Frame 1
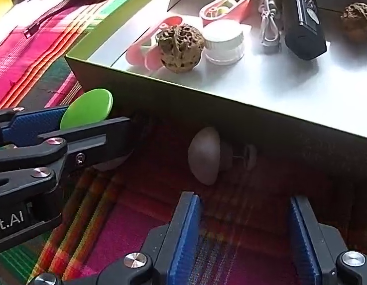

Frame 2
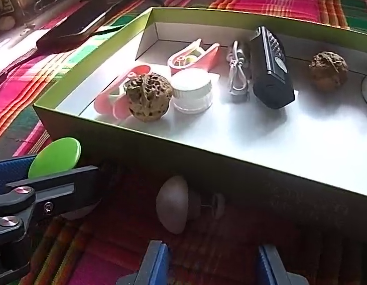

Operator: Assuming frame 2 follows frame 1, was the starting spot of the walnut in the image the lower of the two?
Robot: No.
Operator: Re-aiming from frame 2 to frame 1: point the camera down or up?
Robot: Down.
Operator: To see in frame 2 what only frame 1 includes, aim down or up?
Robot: Down.
